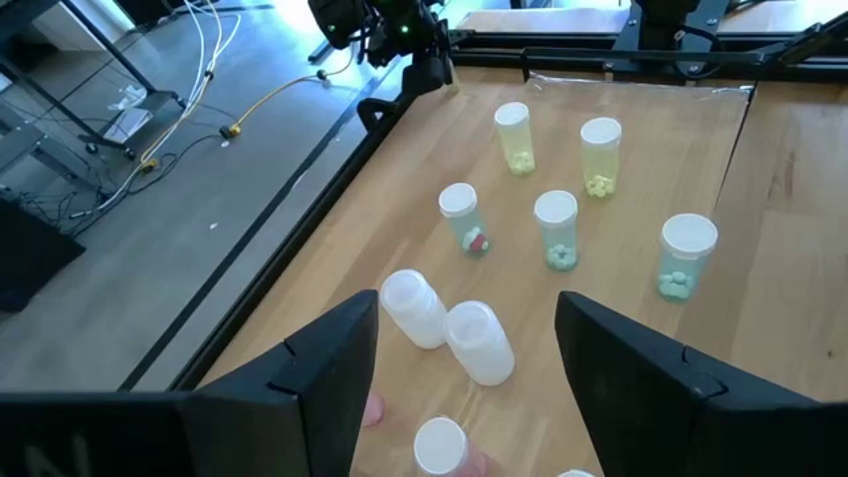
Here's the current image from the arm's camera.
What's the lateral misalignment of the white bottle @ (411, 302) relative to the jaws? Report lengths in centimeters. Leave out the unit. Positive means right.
-2.1
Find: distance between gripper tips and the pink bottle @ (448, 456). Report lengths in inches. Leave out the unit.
5.0
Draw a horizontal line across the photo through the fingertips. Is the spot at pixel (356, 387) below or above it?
below
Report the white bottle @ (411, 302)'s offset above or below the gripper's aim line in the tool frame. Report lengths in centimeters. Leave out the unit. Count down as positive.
7.1
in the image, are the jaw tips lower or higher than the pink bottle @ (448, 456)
higher
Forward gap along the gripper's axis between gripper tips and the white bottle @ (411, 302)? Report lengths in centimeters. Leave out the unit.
14.2
